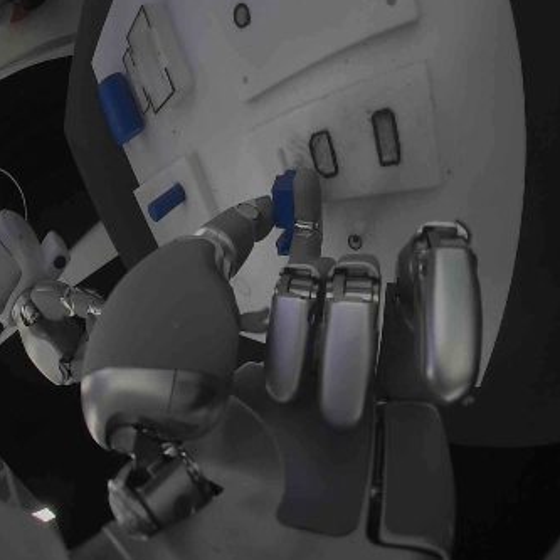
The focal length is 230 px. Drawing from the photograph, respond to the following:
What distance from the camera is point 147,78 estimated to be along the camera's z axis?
0.137 metres

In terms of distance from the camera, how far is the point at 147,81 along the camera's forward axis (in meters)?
0.139

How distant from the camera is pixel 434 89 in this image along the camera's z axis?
0.256 ft

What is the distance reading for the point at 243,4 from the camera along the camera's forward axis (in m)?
0.085

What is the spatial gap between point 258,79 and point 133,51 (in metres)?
0.124

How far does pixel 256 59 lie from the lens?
10.2cm

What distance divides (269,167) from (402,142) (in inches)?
3.26

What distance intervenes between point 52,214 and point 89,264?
33.6 centimetres

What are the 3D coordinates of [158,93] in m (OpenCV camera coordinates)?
(-0.094, -0.116, 0.136)

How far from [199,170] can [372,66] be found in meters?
0.152

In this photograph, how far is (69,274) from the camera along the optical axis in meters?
0.975

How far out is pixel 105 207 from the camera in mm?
410

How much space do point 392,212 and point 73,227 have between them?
154.1cm

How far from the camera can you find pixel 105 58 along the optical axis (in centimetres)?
16.1

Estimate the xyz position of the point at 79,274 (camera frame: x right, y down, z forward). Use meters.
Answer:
(-1.179, 0.020, 1.026)

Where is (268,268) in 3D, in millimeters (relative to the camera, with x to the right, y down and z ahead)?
(-11, -9, 212)

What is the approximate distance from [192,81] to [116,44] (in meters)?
0.129

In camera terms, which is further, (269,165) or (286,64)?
(269,165)

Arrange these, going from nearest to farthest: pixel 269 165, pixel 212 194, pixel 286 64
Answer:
pixel 286 64 < pixel 269 165 < pixel 212 194

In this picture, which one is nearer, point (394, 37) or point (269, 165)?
point (394, 37)

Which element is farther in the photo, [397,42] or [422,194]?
[422,194]

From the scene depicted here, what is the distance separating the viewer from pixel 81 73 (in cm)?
21.3

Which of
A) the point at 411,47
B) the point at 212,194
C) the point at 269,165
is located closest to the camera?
the point at 411,47
